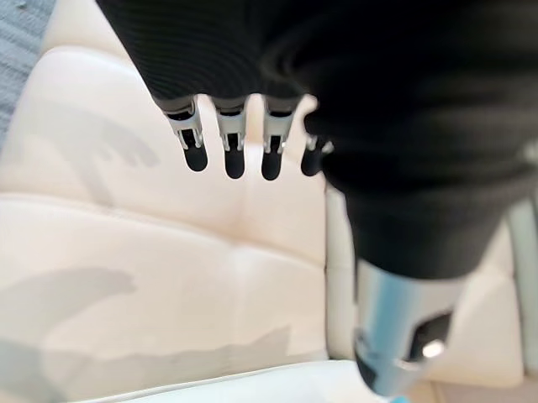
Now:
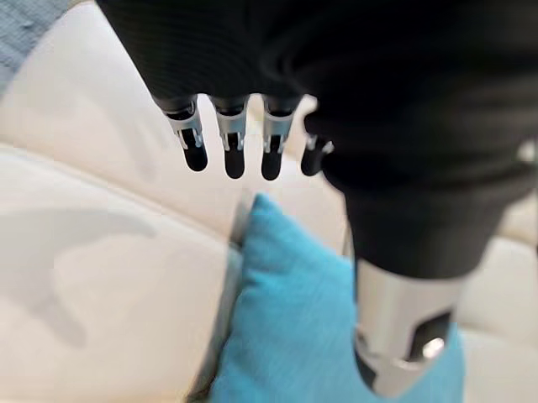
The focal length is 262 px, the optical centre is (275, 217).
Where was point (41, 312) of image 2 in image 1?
[117, 130]
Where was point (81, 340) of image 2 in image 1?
[146, 153]
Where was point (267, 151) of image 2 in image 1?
on the gripper
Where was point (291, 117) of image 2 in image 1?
on the gripper
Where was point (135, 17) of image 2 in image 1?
on the gripper
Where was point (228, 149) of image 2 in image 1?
on the gripper
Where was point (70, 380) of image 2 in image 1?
[146, 178]
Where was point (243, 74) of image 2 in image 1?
on the gripper
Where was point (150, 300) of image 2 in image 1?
hidden
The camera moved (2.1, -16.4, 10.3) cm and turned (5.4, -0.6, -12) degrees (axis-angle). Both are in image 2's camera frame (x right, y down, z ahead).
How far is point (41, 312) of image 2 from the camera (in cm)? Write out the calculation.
In image 1: (117, 130)
Lens distortion: small
Without the rotation = (117, 130) rotated by (-5.4, 0.6, 12) degrees = (144, 128)
Disparity in y = 128 - 312 = -184 px
Pixels from centre = 128 - 217 = -89 px
Depth = (focal length * move down - pixels from centre * move ahead) / disparity = (262 * (-16.4) - (-89) * 10.3) / (-184) = (-4296.8 - (-916.7)) / (-184) = -3380.1 / (-184) = 18.4 cm
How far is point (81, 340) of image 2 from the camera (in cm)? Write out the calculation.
In image 1: (146, 153)
Lens distortion: small
Without the rotation = (146, 153) rotated by (-5.4, 0.6, 12) degrees = (165, 154)
Disparity in y = 154 - 340 = -186 px
Pixels from centre = 154 - 217 = -63 px
Depth = (focal length * move down - pixels from centre * move ahead) / disparity = (262 * (-16.4) - (-63) * 10.3) / (-186) = (-4296.8 - (-648.9)) / (-186) = -3647.9 / (-186) = 19.6 cm
